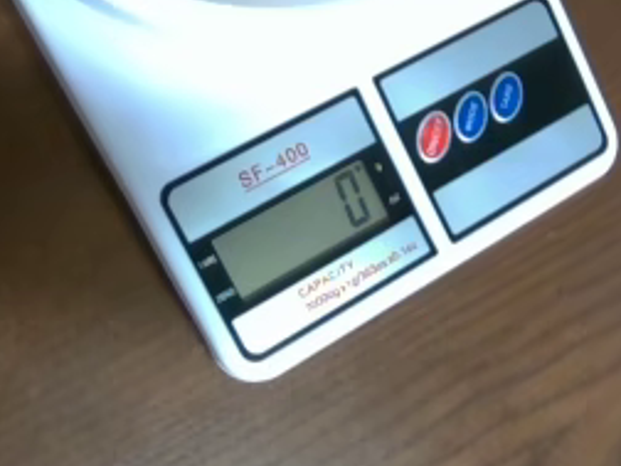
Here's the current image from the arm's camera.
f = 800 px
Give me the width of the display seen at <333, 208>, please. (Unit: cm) 1.8
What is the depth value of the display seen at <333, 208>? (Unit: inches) 9.1
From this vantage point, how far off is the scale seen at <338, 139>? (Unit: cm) 23.2
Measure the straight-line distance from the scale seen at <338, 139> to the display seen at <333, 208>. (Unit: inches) 0.8
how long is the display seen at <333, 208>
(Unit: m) 0.050
